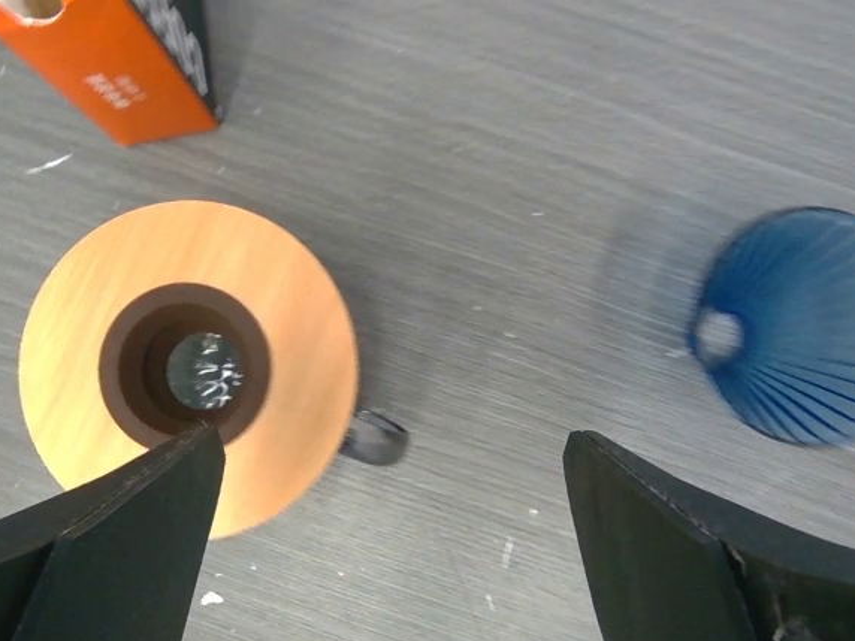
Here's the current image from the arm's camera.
> Is the arm lined up on the orange box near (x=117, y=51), give or take 2 inches? (yes/no)
No
> The round wooden collar near (x=187, y=269), relative to the gripper: left side or right side?
Left
> How far ahead of your fingertips is the round wooden collar near (x=187, y=269), counting only the way the gripper faces? Round it. Write numbers in words.
Four inches
